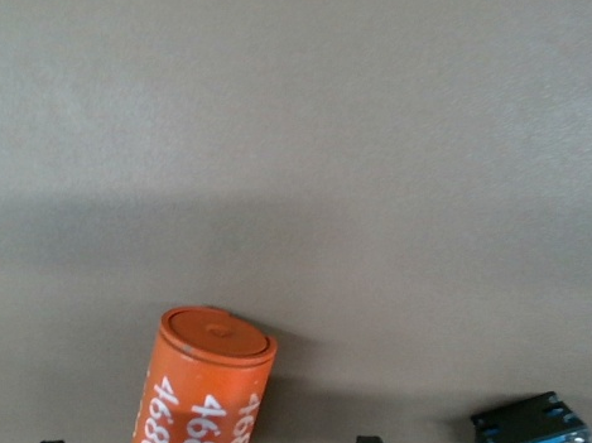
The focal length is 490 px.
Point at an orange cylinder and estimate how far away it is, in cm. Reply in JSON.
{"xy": [211, 359], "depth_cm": 16.7}
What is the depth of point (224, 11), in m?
0.184
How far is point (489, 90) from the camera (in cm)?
16.9
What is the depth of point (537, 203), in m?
0.172
